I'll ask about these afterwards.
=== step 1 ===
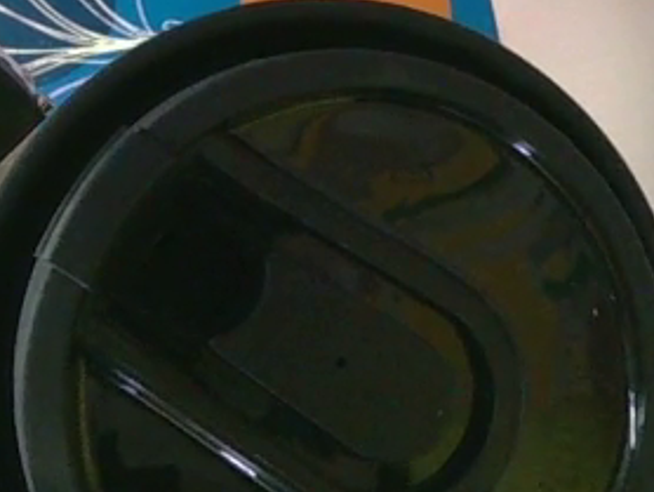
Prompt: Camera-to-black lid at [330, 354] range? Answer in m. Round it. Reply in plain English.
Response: The picture puts the black lid at [330, 354] at a depth of 0.09 metres.

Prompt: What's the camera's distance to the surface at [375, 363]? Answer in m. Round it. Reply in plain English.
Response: Looking through the camera, the surface at [375, 363] is about 0.09 metres away.

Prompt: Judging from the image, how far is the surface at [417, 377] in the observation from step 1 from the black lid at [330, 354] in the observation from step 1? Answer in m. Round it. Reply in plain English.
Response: The actual distance between the surface at [417, 377] in the observation from step 1 and the black lid at [330, 354] in the observation from step 1 is close to 0.01 metres.

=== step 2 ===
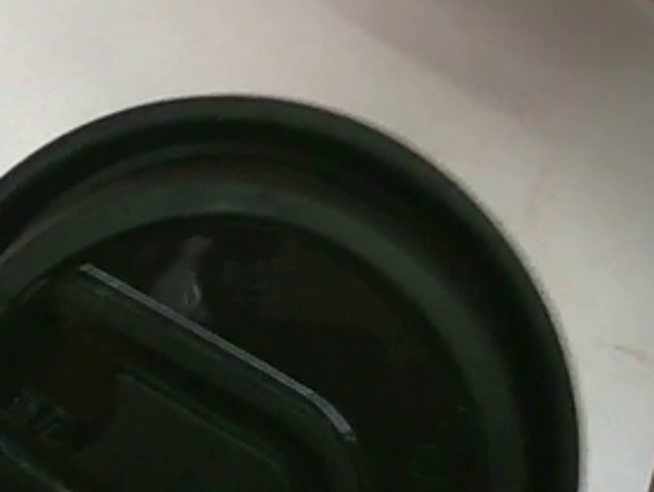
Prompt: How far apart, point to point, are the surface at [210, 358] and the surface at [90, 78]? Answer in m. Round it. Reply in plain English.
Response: The vector from the surface at [210, 358] to the surface at [90, 78] has a length of 0.14 metres.

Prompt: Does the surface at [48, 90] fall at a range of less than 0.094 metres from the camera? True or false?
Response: False.

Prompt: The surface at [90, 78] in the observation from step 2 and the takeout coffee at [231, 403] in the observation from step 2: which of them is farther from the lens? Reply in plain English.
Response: For the surface at [90, 78] in the observation from step 2 versus the takeout coffee at [231, 403] in the observation from step 2, the deeper object is the surface at [90, 78] in the observation from step 2.

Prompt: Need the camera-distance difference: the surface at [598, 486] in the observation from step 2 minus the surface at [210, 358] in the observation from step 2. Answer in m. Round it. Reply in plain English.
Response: Measured from the camera, the surface at [598, 486] in the observation from step 2 sits behind the surface at [210, 358] in the observation from step 2 by 0.13 metres.

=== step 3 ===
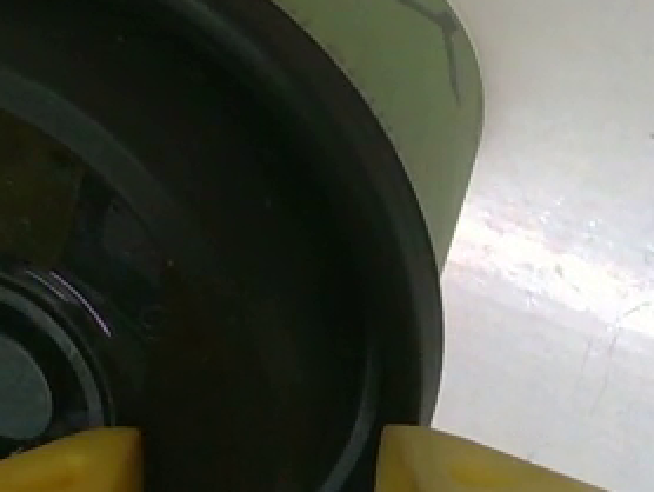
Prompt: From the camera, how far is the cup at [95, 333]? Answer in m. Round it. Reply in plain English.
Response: The camera sees the cup at [95, 333] at a depth of 0.09 metres.

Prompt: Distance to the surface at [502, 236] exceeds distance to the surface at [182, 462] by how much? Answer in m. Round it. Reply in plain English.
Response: From the camera, the surface at [502, 236] is more distant than the surface at [182, 462] by 0.11 metres.

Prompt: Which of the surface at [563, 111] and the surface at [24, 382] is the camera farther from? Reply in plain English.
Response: Seen from the camera, of the surface at [563, 111] and the surface at [24, 382] the further one is the surface at [563, 111].

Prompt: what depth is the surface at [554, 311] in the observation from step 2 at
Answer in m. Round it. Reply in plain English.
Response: The surface at [554, 311] in the observation from step 2 is at a depth of 0.24 metres.

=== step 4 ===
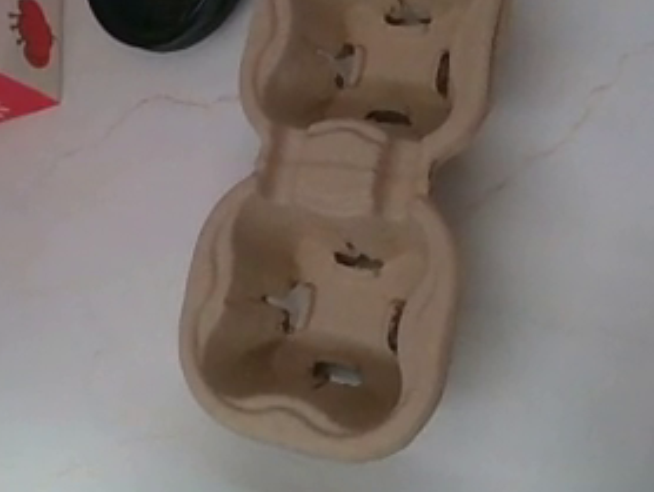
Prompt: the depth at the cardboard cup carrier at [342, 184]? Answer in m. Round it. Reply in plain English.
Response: From the viewpoint of this photo, the cardboard cup carrier at [342, 184] is 0.36 metres away.

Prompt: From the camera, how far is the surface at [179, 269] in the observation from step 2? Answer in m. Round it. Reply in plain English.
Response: The range from the camera to the surface at [179, 269] in the observation from step 2 is 0.11 metres.

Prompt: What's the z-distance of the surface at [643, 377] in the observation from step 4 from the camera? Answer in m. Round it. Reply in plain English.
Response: Looking through the camera, the surface at [643, 377] in the observation from step 4 is about 0.36 metres away.

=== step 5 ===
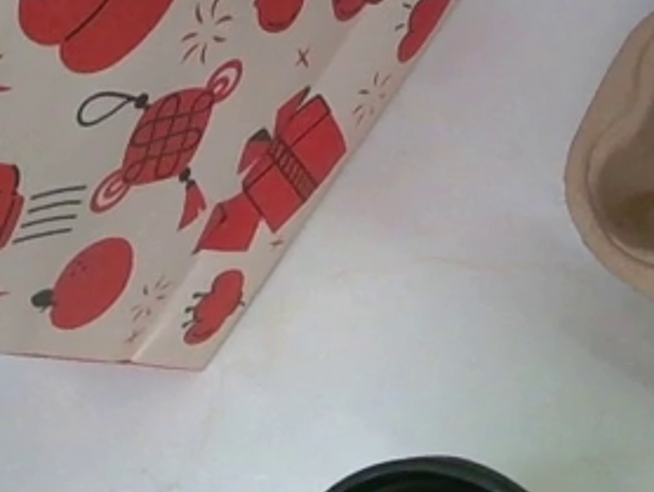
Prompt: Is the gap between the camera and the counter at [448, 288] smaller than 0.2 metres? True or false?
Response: False.

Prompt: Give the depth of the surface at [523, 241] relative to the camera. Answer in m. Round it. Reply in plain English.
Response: Along the camera's viewing axis, the surface at [523, 241] is 0.36 metres out.

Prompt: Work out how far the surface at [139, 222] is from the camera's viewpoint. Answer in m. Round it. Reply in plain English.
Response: The distance from the camera to the surface at [139, 222] comes out to 0.30 metres.

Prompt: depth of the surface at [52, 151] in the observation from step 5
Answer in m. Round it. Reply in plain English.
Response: Looking through the camera, the surface at [52, 151] in the observation from step 5 is about 0.25 metres away.

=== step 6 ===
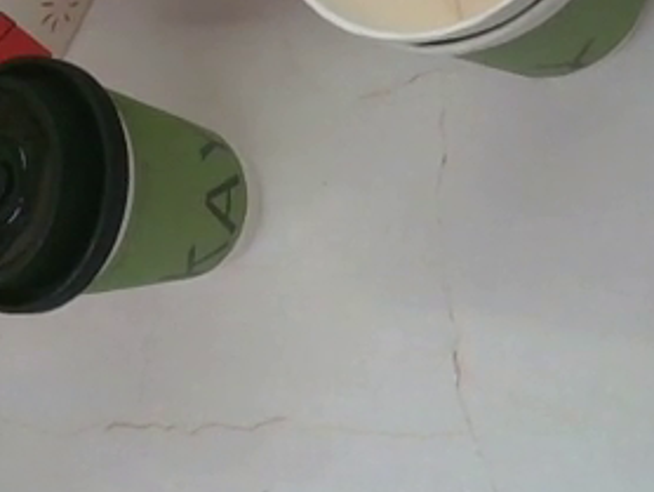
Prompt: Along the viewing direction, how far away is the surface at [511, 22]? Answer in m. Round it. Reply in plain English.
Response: Measured from the camera, the surface at [511, 22] is 0.22 metres away.

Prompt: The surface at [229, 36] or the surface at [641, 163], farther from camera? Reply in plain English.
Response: Depth comparison of the surface at [229, 36] and the surface at [641, 163]: the farther is the surface at [229, 36].

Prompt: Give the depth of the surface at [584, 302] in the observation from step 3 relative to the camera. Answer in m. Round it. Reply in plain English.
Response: The distance from the camera to the surface at [584, 302] in the observation from step 3 comes out to 0.20 metres.

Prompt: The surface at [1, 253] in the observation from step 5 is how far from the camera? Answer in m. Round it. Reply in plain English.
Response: The camera sees the surface at [1, 253] in the observation from step 5 at a depth of 0.26 metres.

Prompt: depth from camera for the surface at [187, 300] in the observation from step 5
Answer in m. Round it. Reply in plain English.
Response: Seen from the camera, the surface at [187, 300] in the observation from step 5 lies at a depth of 0.36 metres.

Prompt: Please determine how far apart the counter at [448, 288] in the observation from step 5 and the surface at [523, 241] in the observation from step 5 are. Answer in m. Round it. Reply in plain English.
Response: As the crow flies, the counter at [448, 288] in the observation from step 5 to the surface at [523, 241] in the observation from step 5 is 0.03 metres.

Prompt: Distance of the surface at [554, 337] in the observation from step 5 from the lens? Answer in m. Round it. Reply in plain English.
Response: The depth of the surface at [554, 337] in the observation from step 5 is 0.35 metres.

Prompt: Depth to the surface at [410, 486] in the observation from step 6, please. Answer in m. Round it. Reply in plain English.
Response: The range from the camera to the surface at [410, 486] in the observation from step 6 is 0.36 metres.

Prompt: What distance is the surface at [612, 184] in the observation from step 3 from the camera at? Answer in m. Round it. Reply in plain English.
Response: The surface at [612, 184] in the observation from step 3 has a depth from the camera of 0.19 metres.

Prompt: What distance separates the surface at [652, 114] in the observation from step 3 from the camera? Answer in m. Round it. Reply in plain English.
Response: The distance from the camera to the surface at [652, 114] in the observation from step 3 comes out to 0.18 metres.

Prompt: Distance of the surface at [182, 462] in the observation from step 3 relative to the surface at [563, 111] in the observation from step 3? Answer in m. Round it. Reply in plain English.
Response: Between the surface at [563, 111] in the observation from step 3 and the surface at [182, 462] in the observation from step 3, the distance is 0.12 metres.

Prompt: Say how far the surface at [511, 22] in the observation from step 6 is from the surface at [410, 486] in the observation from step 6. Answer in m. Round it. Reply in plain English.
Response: A straight line from the surface at [511, 22] in the observation from step 6 to the surface at [410, 486] in the observation from step 6 would be 0.20 metres long.

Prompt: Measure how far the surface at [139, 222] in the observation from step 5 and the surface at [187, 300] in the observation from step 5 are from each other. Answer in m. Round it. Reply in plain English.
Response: The direct distance between the surface at [139, 222] in the observation from step 5 and the surface at [187, 300] in the observation from step 5 works out to 0.06 metres.

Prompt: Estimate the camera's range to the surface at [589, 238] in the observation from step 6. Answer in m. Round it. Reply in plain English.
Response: The surface at [589, 238] in the observation from step 6 has a depth from the camera of 0.33 metres.

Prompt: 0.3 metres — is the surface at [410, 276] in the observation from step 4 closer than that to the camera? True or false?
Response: False.

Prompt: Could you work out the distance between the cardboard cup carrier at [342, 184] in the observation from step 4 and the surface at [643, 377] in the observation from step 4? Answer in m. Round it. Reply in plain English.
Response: Going straight from the cardboard cup carrier at [342, 184] in the observation from step 4 to the surface at [643, 377] in the observation from step 4 covers 0.13 metres.

